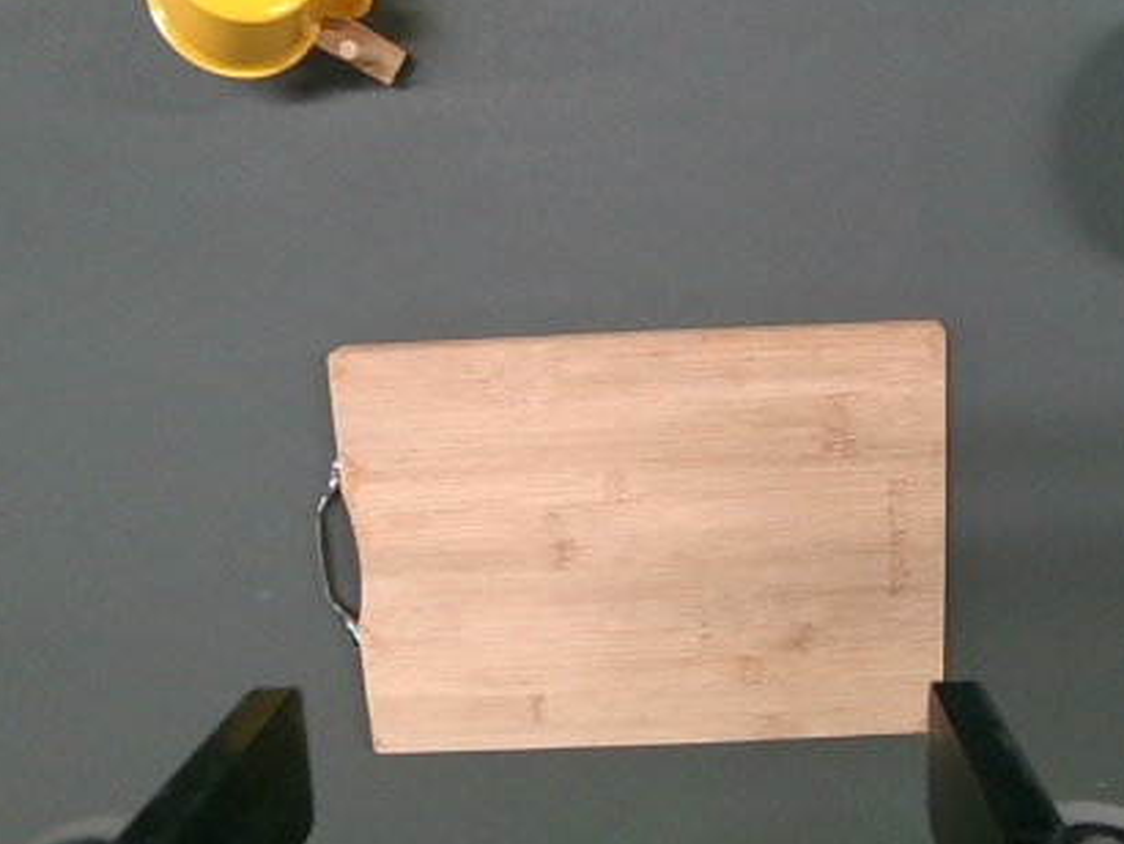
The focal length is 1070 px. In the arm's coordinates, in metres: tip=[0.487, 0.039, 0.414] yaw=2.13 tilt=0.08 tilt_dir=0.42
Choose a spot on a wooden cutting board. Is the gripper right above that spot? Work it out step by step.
Wooden cutting board: at (642, 532)
Going straight down, the gripper lands at: (677, 340)
Offset right in the picture: about -0.022 m
Offset up in the picture: about -0.107 m
Picture right, in the arm's axes = (cos(yaw), sin(yaw)) = (cos(2.13), sin(2.13)) = (-0.531, 0.848)
Picture up, in the arm's axes = (-sin(yaw), cos(yaw)) = (-0.848, -0.531)
Move = offset right * picture right + offset up * picture up = -0.022 * (-0.531, 0.848) + (-0.107) * (-0.848, -0.531) = (0.102, 0.038) m
New position = tip + move = (0.487, 0.039) + (0.102, 0.038) = (0.589, 0.077) m
Length of the move = sqrt(0.102^2 + 0.038^2) = 0.109 m
Lined up (within 0.02 m)? 0.109 >= 0.02, so no
